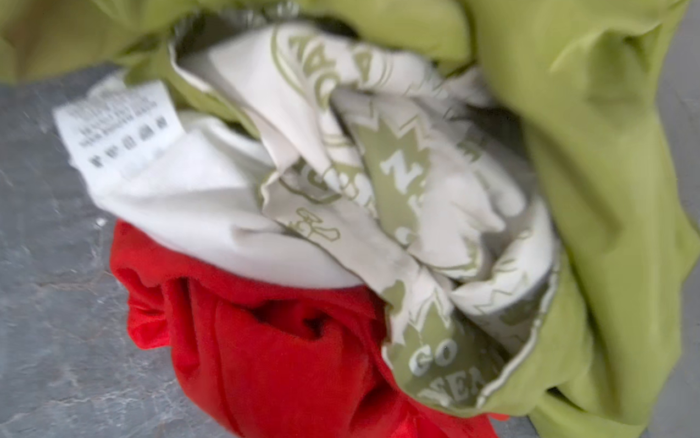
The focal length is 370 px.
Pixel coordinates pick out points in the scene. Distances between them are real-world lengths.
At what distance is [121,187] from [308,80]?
6.2 cm

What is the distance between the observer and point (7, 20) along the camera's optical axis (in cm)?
11.0

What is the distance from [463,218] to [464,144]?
0.070ft

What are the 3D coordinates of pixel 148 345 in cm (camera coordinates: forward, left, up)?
(17.8, 10.3, -6.1)

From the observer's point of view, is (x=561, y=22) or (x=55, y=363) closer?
(x=561, y=22)

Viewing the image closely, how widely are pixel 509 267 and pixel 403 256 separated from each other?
0.032 metres

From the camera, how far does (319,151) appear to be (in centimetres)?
10.9

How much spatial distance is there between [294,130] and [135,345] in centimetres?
14.2

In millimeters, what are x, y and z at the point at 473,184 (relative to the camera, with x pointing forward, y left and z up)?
(114, -36, 9)

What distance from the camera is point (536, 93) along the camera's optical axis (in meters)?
0.116

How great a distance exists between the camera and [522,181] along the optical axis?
0.122 meters

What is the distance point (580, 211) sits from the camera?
126 mm

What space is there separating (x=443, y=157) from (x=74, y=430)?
0.676 ft

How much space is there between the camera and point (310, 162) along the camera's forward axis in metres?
0.109

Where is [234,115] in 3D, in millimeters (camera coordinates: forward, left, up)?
(108, 34, 28)

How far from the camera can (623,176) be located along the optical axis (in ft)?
0.404

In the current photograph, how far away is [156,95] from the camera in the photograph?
0.108m

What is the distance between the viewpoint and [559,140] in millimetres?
118

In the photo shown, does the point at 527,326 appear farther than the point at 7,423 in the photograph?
No

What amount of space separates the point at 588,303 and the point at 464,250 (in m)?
0.065

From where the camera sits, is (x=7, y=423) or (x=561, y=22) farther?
(x=7, y=423)
